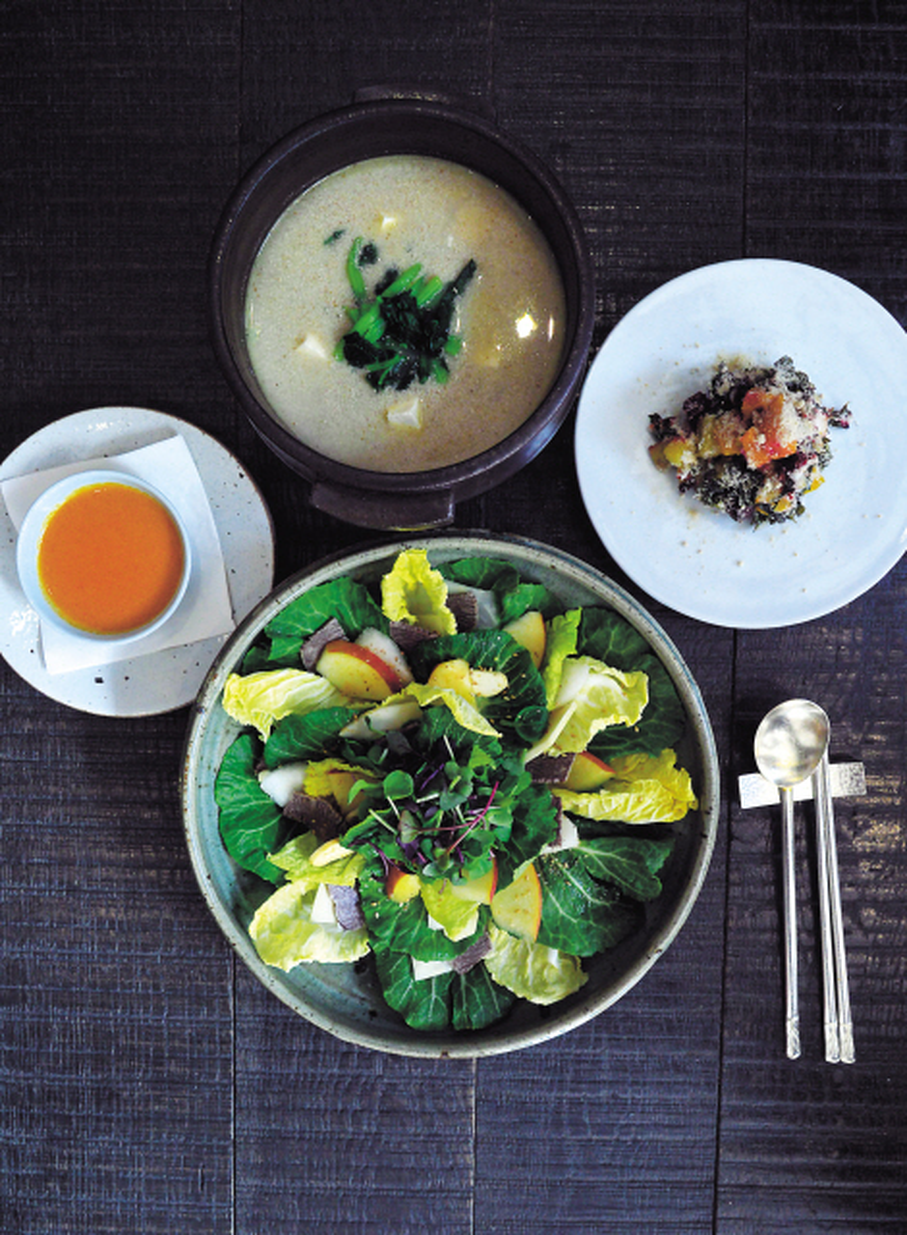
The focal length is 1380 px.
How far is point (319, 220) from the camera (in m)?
0.742
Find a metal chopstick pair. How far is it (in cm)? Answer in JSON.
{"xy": [790, 768], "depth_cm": 81.0}
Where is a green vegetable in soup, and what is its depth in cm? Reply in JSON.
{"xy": [400, 323], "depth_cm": 73.0}
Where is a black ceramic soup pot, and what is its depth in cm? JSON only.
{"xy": [344, 149], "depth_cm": 72.6}
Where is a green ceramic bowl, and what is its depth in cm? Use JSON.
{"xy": [359, 985], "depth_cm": 77.4}
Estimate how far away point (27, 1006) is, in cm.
84.9
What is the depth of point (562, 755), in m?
0.734
